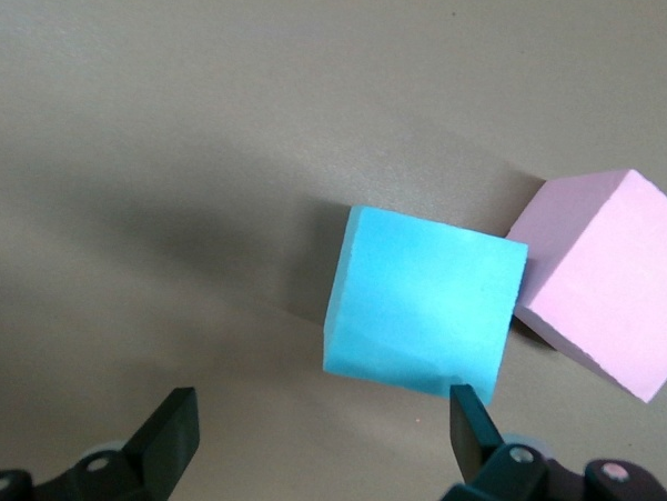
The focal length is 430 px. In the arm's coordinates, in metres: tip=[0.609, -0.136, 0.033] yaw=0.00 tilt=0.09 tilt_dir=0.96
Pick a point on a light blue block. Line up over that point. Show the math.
Light blue block: at (425, 290)
Spot straight below the gripper: (325, 359)
Gap right in the image: about 0.036 m
Gap up in the image: about 0.041 m
Image right, in the arm's axes = (cos(yaw), sin(yaw)) = (cos(0.00), sin(0.00)) = (1.000, 0.000)
Image up, in the arm's axes = (-sin(yaw), cos(yaw)) = (0.000, 1.000)
Move = gap right * image right + gap up * image up = 0.036 * (1.000, 0.000) + 0.041 * (0.000, 1.000) = (0.036, 0.041) m
Target = tip + move = (0.609, -0.136) + (0.036, 0.041) = (0.645, -0.095) m
Length of the move = sqrt(0.036^2 + 0.041^2) = 0.055 m
Lined up before the move (within 0.02 m)? 0.055 >= 0.02, so no
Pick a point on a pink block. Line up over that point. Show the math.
Pink block: at (613, 290)
Spot straight below the gripper: (325, 359)
Gap right in the image: about 0.105 m
Gap up in the image: about 0.039 m
Image right, in the arm's axes = (cos(yaw), sin(yaw)) = (cos(0.00), sin(0.00)) = (1.000, 0.000)
Image up, in the arm's axes = (-sin(yaw), cos(yaw)) = (0.000, 1.000)
Move = gap right * image right + gap up * image up = 0.105 * (1.000, 0.000) + 0.039 * (0.000, 1.000) = (0.105, 0.039) m
Target = tip + move = (0.609, -0.136) + (0.105, 0.039) = (0.714, -0.097) m
Length of the move = sqrt(0.105^2 + 0.039^2) = 0.112 m
Lined up before the move (within 0.02 m)? 0.112 >= 0.02, so no
